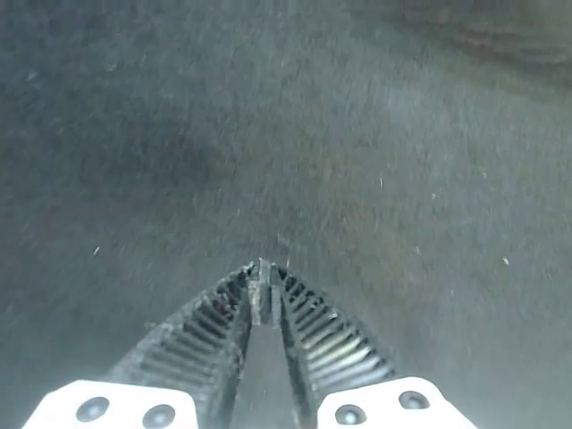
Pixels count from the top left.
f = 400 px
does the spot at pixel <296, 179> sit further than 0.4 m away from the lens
no

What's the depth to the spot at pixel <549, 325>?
around 20.3 cm

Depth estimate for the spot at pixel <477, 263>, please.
around 19.6 cm

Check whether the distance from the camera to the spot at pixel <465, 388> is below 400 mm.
yes

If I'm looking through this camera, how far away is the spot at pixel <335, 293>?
around 18.9 cm

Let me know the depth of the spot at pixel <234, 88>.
around 17.8 cm

